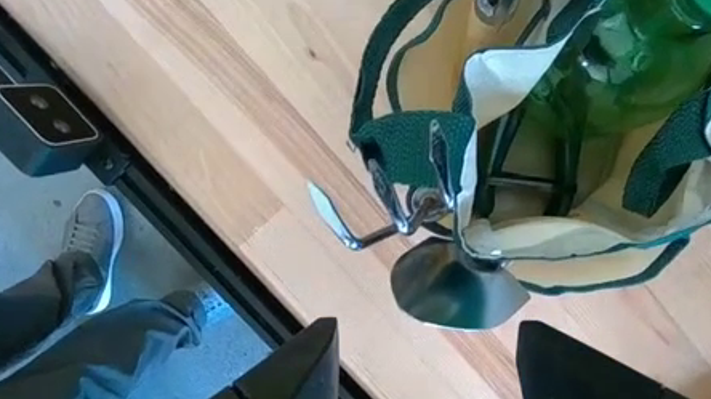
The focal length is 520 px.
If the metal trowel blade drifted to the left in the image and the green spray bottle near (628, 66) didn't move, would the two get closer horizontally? no
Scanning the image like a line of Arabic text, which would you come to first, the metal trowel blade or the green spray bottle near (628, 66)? the green spray bottle
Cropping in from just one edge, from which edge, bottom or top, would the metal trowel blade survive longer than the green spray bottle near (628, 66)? top
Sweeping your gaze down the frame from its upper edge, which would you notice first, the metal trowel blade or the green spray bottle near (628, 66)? the green spray bottle
